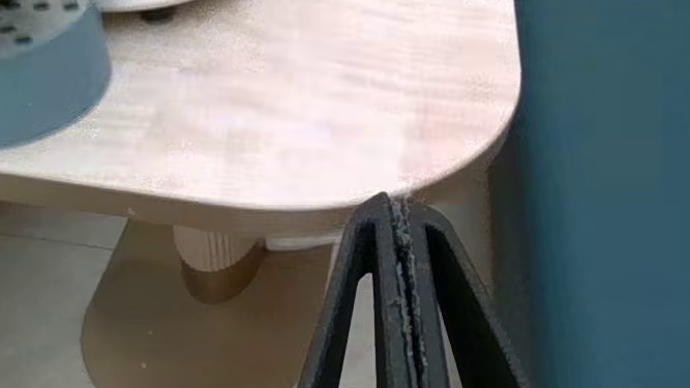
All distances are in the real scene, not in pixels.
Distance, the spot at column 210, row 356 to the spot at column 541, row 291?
That's roughly 55.8 cm.

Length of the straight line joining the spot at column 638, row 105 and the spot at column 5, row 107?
About 80.7 cm, straight-line.

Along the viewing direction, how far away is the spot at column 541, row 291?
The spot at column 541, row 291 sits about 70.2 cm away.

